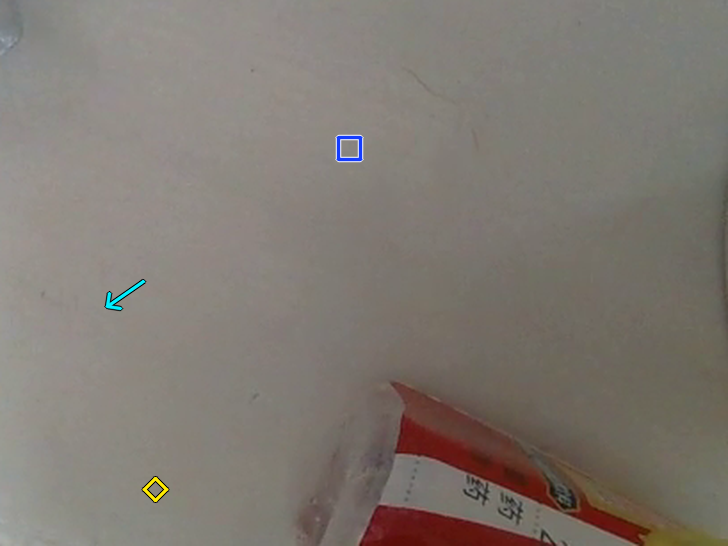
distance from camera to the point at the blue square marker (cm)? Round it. 15 centimetres
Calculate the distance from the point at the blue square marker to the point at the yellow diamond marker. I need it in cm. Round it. 9 centimetres
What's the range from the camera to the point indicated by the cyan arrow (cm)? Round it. 15 centimetres
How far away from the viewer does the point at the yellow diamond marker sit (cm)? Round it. 15 centimetres
